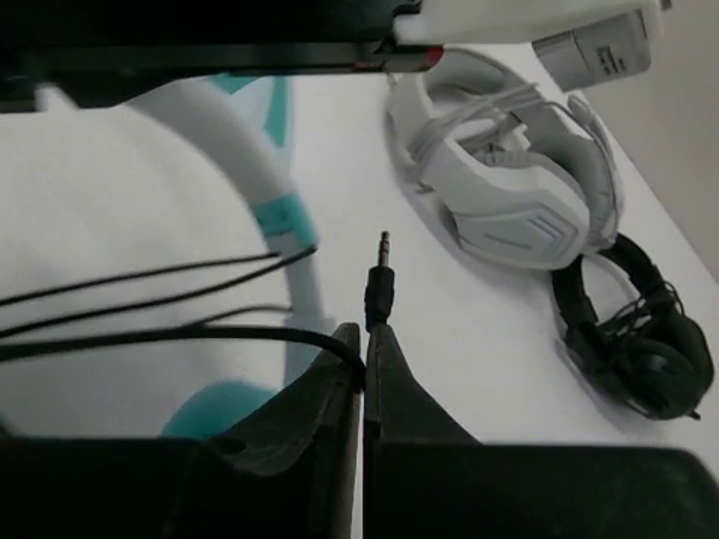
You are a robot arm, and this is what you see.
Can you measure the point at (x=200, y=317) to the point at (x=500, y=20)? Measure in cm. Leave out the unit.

26.3

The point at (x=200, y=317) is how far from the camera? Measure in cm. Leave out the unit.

34.2

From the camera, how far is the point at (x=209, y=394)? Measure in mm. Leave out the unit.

217

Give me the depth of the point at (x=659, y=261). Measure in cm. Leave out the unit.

70.4

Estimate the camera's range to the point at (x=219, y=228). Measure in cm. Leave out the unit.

36.9

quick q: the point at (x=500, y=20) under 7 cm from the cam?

No

